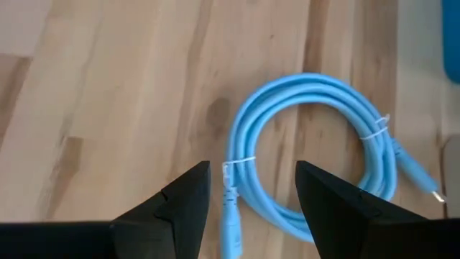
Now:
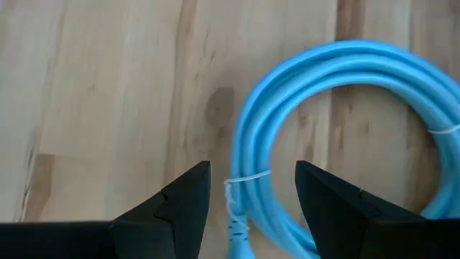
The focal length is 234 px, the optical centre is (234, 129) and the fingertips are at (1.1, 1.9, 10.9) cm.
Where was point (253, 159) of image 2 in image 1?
[243, 148]
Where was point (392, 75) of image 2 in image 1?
[338, 99]
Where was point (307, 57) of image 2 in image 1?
[284, 81]
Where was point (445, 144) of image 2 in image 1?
[367, 146]
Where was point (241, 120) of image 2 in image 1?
[236, 121]
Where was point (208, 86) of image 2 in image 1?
[210, 96]
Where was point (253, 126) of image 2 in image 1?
[244, 126]
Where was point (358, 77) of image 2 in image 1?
[316, 98]
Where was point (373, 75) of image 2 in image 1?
[327, 98]
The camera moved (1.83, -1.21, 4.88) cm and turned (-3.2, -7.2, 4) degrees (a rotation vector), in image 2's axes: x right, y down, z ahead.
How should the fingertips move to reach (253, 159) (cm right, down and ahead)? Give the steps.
Match in image 1: (243, 148)
Lens distortion: small
With the camera's turn undone = (243, 148) rotated by (3.2, 7.2, -4) degrees = (274, 133)
Parallax in y = 133 - 159 = -26 px
Pixels from centre = 133 - 129 = 4 px
Depth = (focal length · move down - pixels from centre · move ahead) / parallax = (234 · (-1.21) - 4 · 4.88) / (-26) = (-283.14 - 19.52) / (-26) = -302.66 / (-26) = 11.6 cm
Right of the camera = (x - centre x) · depth / focal length = (253 - 234) · 11.6 / 234 = 0.9 cm
Down from the camera = (y - centre y) · depth / focal length = (159 - 129) · 11.6 / 234 = 1.5 cm
Offset = (right, down, depth) - fingertips = (0.9, 1.5, 11.6) - (1.1, 1.9, 10.9) = (-0.2, -0.4, 0.7) cm
Would the fingertips close on that exact spot? maybe
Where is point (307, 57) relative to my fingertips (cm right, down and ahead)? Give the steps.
Match in image 1: (284, 81)
Lens distortion: small
With the camera's turn undone = (284, 81) rotated by (3.2, 7.2, -4) degrees = (313, 61)
Parallax in x = 313 - 307 = 6 px, too small to triangulate
Estimated depth ≈ 12.5 cm
Right of the camera = (x - centre x) · depth / focal length = (307 - 234) · 12.5 / 234 = 3.9 cm
Down from the camera = (y - centre y) · depth / focal length = (57 - 129) · 12.5 / 234 = -3.8 cm
Offset = (right, down, depth) - fingertips = (3.9, -3.8, 12.5) - (1.1, 1.9, 10.9) = (2.8, -5.7, 1.6) cm
Would the fingertips close on that exact spot? no
